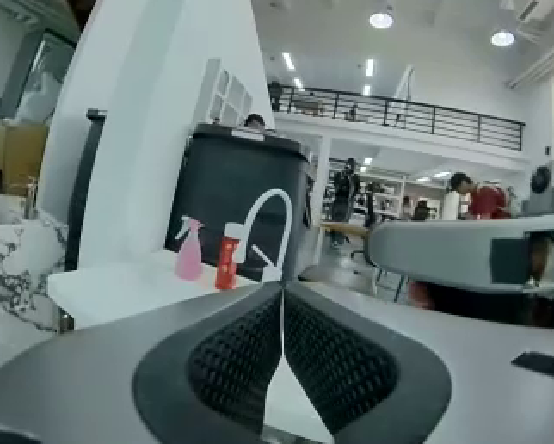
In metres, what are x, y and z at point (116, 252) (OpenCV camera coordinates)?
(-0.528, 0.118, 0.799)

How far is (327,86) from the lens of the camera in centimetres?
667.5

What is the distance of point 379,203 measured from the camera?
6.077 m

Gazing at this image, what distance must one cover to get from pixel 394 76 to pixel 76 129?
7240mm

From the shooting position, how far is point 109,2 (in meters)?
1.135

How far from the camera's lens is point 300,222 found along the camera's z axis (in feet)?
3.667

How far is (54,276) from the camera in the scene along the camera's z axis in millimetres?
543

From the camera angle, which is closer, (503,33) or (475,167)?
(503,33)

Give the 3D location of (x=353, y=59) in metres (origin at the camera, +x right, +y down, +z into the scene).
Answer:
(2.097, -4.285, 5.884)

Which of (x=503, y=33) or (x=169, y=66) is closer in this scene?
(x=169, y=66)

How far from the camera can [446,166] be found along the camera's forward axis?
5.927 metres

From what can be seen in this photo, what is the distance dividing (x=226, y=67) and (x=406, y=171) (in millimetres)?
5879

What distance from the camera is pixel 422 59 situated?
5.370 meters

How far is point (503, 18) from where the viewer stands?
3623mm

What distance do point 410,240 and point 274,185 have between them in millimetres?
932

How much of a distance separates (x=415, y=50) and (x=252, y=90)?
5.219 metres

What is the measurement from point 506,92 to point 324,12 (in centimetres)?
547.1

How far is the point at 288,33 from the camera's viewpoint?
5.780 metres

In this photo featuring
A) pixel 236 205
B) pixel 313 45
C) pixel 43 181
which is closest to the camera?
pixel 236 205

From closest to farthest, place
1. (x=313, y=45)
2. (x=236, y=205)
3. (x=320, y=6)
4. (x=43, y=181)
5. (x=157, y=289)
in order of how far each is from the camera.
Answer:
(x=157, y=289)
(x=236, y=205)
(x=43, y=181)
(x=320, y=6)
(x=313, y=45)

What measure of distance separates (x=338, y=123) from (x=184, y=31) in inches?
232.90

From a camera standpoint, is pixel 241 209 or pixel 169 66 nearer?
pixel 169 66

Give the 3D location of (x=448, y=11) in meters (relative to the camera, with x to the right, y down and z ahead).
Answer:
(4.168, -4.770, 4.158)
